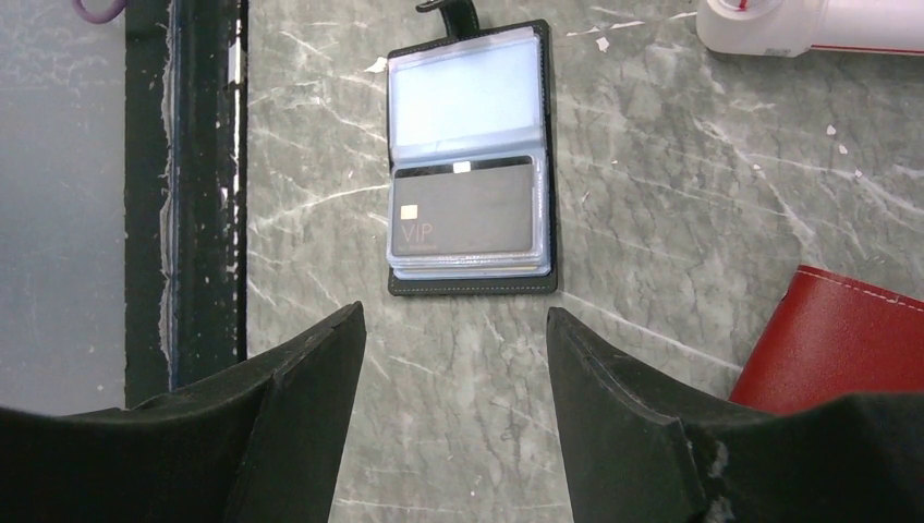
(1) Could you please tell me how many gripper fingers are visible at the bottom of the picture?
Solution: There are two gripper fingers visible.
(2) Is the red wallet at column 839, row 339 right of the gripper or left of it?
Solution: Right.
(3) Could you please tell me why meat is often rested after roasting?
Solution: Resting lets the juices settle back through the meat, so fewer are lost when it is carved.
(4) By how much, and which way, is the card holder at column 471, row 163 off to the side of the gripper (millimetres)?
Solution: 6 mm to the right.
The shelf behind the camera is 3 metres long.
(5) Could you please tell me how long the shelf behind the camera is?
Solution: The shelf behind the camera is 3 metres long.
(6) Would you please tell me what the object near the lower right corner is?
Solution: It is a red leather-like item with stitching along its edge, which looks like a wallet.
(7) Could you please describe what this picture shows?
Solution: An open black card holder with a dark card in it lies on a grey marbled surface between two black gripper fingers, with a red leather-like item, part of a white container and a black-edged grey object around it.
